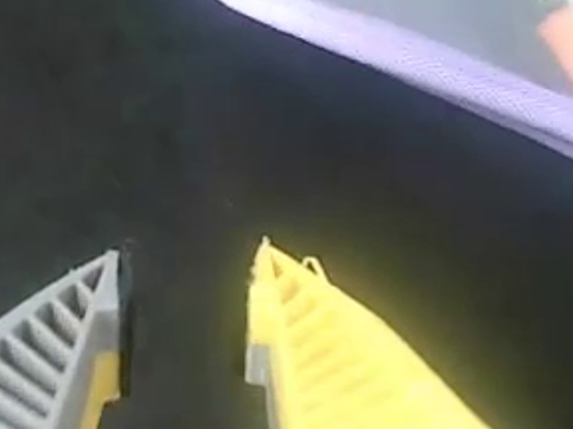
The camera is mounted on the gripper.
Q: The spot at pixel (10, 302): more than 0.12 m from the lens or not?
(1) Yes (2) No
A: 1
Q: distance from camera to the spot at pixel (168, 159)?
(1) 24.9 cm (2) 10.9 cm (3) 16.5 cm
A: 1
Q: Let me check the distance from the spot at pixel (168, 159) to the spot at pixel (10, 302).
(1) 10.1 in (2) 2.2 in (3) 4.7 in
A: 2
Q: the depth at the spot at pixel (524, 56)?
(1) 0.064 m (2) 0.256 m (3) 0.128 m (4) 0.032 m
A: 2
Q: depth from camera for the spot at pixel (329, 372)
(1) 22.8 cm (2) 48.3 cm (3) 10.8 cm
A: 3
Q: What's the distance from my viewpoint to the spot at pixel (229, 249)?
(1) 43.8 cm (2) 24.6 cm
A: 2
